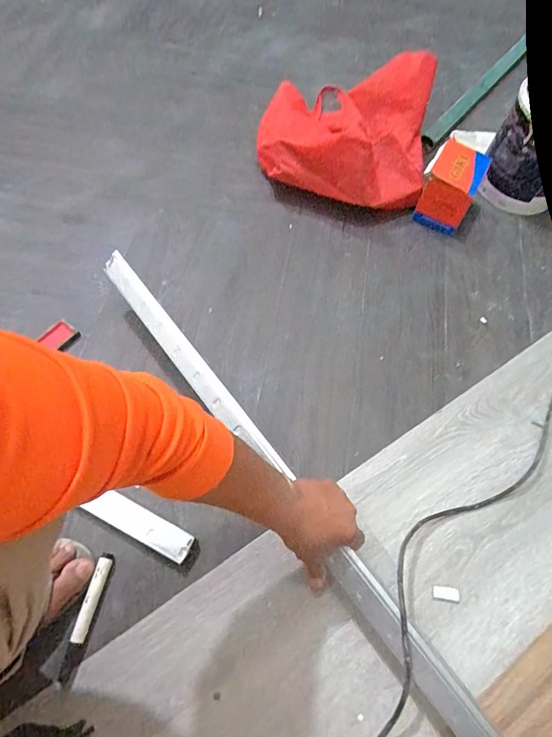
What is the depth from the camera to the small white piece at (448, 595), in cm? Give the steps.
Opposite edges: (432, 591), (460, 597)
Real size across the view ~ 3.9 cm
Size in pixels = sqrt((460 - 432)**2 + (597 - 591)**2) = 29 px
Focal length ~ 440 px
Depth = focal length * real size / size in pixels = 440 * 3.9 / 29 = 59.2 cm
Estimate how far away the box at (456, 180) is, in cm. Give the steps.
Opposite edges: (469, 144), (428, 227)
Real size across the view ~ 18.2 cm
Size in pixels = sqrt((469 - 428)**2 + (227 - 144)**2) = 93 px
Depth = focal length * real size / size in pixels = 440 * 18.2 / 93 = 86.1 cm
